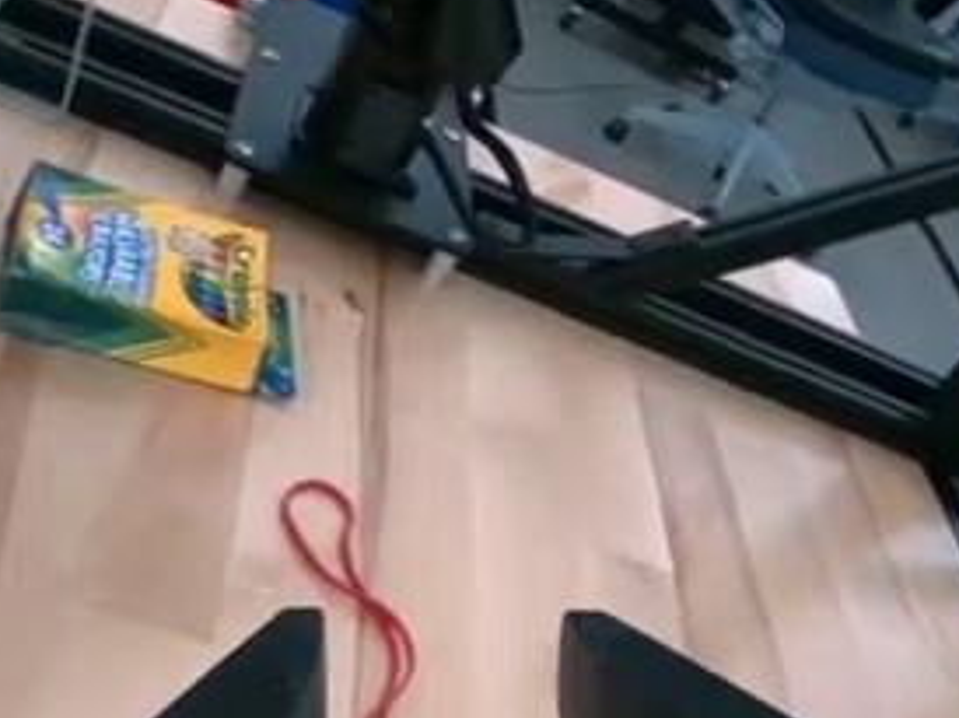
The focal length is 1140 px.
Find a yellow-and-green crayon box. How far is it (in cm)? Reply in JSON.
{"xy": [131, 271], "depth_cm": 42.1}
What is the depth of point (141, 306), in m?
0.410
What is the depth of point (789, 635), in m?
0.470
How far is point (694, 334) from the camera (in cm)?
58.5
